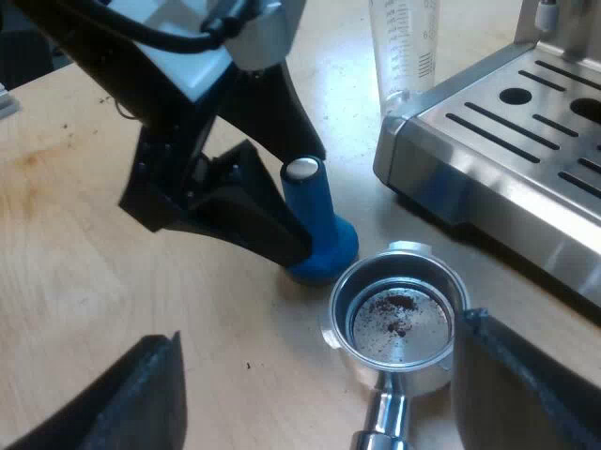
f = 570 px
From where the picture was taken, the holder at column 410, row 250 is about 0.259 m away.
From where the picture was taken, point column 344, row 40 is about 0.550 m away.
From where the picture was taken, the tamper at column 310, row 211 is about 0.314 m away.
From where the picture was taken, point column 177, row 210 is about 0.236 m away.
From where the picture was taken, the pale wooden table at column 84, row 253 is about 0.392 m away.
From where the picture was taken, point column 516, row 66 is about 0.372 m away.
